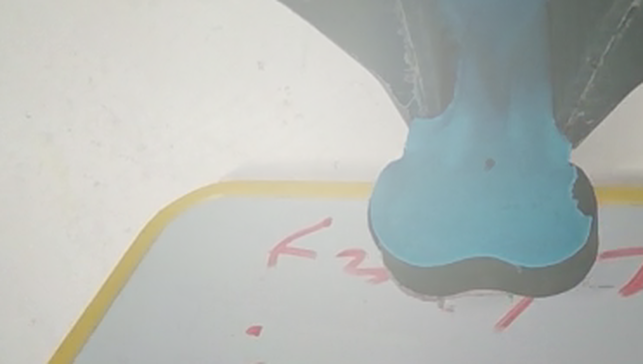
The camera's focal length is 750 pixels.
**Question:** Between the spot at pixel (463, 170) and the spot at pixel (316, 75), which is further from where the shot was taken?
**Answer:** The spot at pixel (316, 75) lies farther out.

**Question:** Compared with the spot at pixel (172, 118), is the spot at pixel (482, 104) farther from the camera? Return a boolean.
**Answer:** False

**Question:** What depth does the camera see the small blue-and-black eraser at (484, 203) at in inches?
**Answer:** Roughly 4.8 inches.

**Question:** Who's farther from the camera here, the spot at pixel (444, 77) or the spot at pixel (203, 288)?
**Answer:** The spot at pixel (203, 288) sits farther back.

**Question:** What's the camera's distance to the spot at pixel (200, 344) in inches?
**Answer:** 6.7 inches.

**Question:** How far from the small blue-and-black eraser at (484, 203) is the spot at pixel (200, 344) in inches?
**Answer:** That's roughly 3.1 inches.

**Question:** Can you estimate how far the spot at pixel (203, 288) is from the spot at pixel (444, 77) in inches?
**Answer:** Close to 3.4 inches.

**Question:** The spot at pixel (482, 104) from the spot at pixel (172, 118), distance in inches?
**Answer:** Roughly 5.6 inches.

